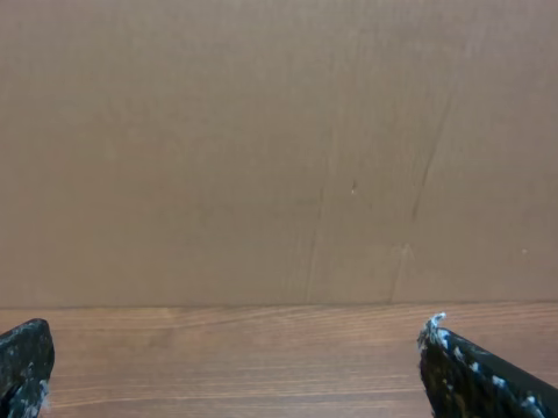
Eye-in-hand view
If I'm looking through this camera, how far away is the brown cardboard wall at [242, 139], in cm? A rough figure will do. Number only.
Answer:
50
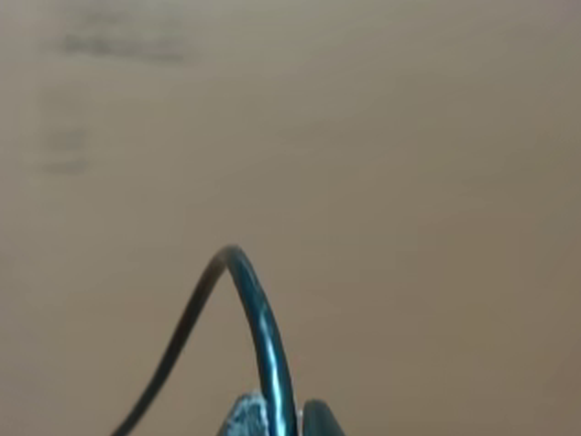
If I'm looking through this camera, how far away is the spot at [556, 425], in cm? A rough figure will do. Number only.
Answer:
58
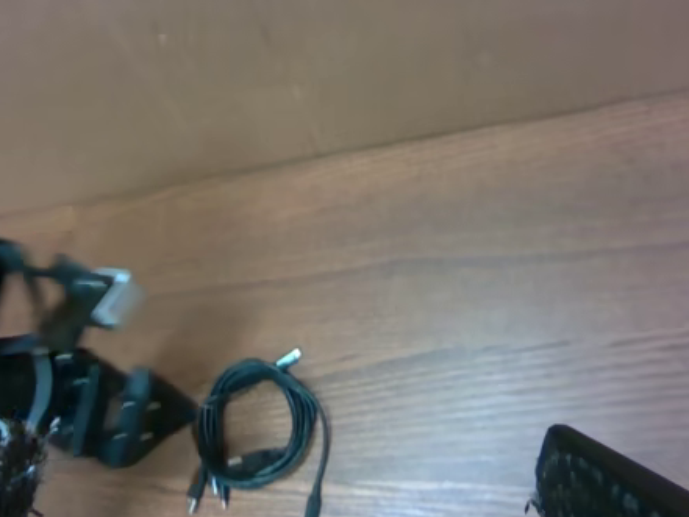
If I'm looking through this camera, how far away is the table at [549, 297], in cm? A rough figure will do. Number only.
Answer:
50
